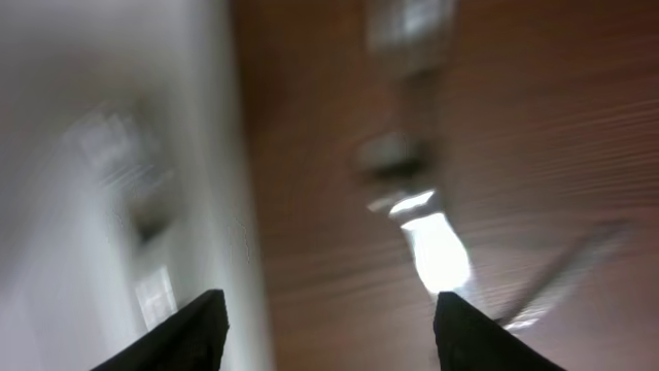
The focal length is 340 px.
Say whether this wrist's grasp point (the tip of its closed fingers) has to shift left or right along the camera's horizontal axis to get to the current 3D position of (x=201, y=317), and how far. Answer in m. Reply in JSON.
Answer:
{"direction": "left", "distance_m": 0.029}

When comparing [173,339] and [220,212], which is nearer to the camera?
[173,339]

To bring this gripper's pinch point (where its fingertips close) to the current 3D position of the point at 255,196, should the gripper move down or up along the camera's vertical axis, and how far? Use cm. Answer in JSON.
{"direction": "up", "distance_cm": 2.9}

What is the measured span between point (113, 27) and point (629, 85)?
26.0 centimetres

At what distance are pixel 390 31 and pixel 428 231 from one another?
0.342 ft

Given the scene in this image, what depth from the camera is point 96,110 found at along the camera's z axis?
157 mm

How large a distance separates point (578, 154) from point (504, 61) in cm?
6.7

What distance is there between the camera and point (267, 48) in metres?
0.158

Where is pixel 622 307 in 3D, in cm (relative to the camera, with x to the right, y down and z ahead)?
(17.8, 7.4, 19.9)

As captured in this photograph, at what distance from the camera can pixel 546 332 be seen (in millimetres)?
198

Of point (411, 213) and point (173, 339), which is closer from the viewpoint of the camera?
point (173, 339)

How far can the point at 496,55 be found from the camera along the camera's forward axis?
0.548ft

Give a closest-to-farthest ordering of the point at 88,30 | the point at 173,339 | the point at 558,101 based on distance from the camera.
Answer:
the point at 173,339 < the point at 88,30 < the point at 558,101

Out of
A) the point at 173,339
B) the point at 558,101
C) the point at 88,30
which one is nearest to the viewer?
the point at 173,339

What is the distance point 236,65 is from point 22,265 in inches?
5.84

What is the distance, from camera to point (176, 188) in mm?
167

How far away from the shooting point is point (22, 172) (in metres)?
0.160

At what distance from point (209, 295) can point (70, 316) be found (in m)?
0.142

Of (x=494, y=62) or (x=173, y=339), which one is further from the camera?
(x=494, y=62)

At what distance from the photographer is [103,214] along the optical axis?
16.6 cm

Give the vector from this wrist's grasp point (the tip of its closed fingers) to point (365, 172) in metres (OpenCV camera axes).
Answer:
(0.020, -0.041, 0.078)

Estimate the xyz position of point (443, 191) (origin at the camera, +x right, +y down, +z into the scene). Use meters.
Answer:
(0.062, 0.004, 0.178)

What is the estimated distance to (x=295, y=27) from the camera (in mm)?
158

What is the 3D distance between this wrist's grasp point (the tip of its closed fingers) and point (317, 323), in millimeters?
101

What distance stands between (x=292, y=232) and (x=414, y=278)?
7.3 centimetres

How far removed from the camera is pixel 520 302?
19.3cm

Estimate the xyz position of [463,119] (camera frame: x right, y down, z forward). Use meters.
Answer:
(0.071, -0.034, 0.172)
